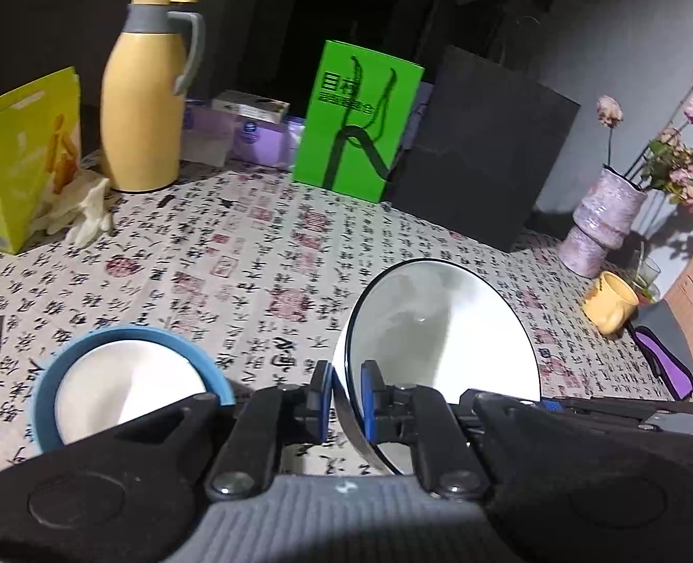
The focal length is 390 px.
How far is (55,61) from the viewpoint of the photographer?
1.837 meters

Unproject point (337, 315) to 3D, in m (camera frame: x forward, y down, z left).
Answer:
(0.470, 0.041, 0.011)

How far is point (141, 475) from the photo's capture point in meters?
0.055

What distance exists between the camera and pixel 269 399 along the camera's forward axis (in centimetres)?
9.4

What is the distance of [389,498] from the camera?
0.056 meters

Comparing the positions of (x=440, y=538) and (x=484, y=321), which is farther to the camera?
(x=484, y=321)

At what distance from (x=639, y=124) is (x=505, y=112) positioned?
0.901m

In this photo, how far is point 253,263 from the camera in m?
0.504

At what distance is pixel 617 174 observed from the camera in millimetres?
667

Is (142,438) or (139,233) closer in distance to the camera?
(142,438)

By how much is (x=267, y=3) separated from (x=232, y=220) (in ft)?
11.926

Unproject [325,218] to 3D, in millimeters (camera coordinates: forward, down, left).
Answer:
(645, -106, 36)

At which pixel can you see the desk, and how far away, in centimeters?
(245, 261), 50.4 centimeters

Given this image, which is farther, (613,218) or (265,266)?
(613,218)

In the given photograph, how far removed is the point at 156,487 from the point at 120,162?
609 millimetres

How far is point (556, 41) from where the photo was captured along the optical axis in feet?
5.370

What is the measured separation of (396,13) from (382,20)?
0.182 m

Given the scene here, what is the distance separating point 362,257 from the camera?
58.3 centimetres
